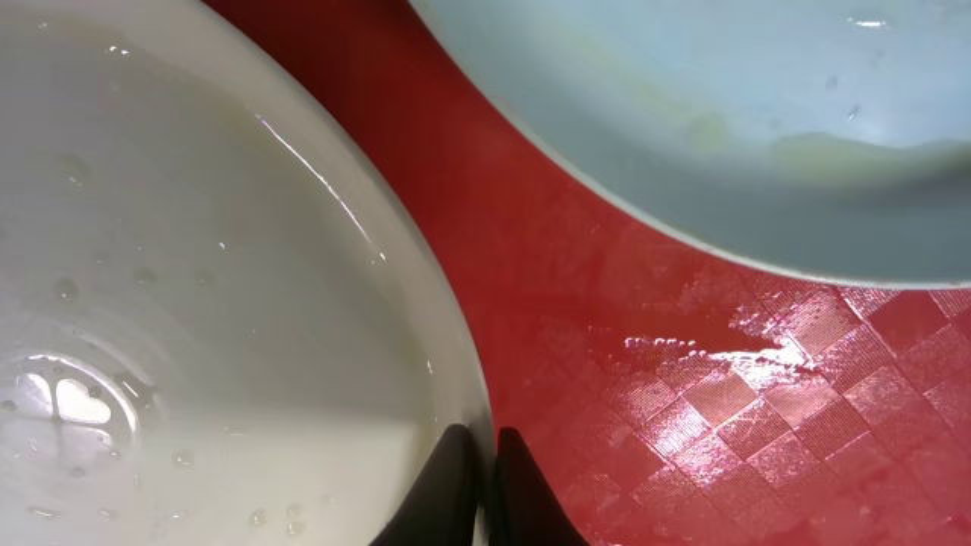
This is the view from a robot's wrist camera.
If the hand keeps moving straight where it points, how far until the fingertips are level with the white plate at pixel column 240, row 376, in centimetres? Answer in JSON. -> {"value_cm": 1.0}
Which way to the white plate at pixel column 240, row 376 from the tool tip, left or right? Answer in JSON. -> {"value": "left"}
